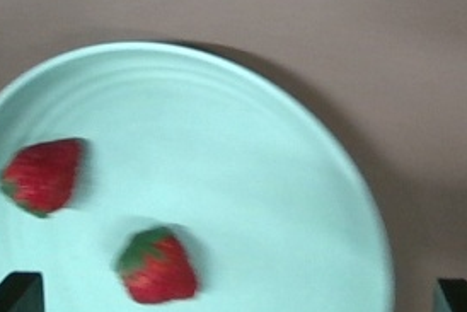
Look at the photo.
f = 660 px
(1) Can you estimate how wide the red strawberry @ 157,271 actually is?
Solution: 2.8cm
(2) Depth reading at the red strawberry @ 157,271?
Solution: 27.5cm
